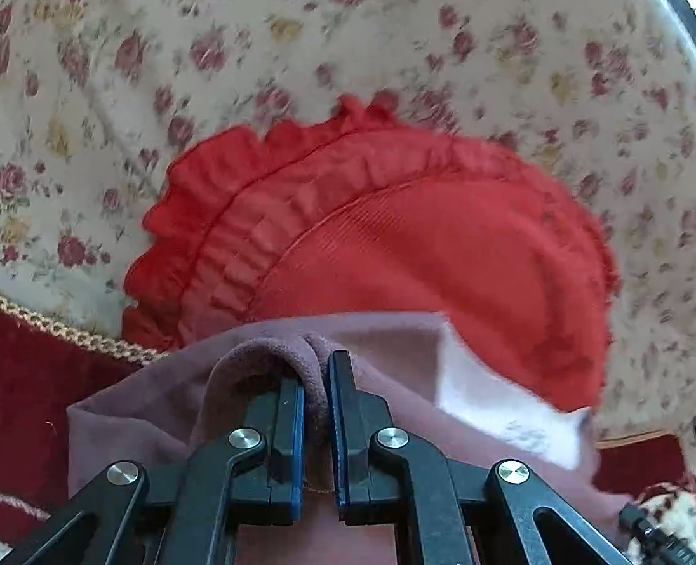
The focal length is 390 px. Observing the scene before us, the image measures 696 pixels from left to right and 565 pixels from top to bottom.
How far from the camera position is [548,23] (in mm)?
249

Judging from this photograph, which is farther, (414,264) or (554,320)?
(554,320)

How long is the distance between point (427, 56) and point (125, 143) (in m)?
0.222

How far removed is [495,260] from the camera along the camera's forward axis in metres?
0.202

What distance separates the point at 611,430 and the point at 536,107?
43.9 centimetres

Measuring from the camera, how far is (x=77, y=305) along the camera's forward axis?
0.213m

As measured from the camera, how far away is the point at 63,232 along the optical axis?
228 mm

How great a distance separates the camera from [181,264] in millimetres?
196

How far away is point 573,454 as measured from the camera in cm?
24.0

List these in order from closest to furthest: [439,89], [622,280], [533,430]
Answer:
1. [533,430]
2. [439,89]
3. [622,280]

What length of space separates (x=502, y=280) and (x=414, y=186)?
2.76 inches

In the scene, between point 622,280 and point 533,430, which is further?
point 622,280

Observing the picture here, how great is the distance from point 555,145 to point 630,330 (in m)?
0.294

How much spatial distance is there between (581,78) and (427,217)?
0.243m

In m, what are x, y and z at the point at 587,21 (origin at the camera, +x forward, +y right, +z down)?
(0.248, 0.226, -0.232)

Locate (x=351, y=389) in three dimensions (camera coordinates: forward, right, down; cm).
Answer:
(10.1, 0.1, 2.8)

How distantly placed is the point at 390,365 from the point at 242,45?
0.223 m

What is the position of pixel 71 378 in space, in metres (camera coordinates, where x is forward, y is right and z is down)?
(0.148, -0.130, 0.047)

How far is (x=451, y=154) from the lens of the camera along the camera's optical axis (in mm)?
208

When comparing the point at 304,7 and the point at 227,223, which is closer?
the point at 227,223

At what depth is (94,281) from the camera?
233 mm

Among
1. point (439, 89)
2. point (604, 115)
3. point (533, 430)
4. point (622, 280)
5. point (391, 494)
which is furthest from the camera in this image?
point (622, 280)

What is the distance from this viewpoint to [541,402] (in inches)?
8.85
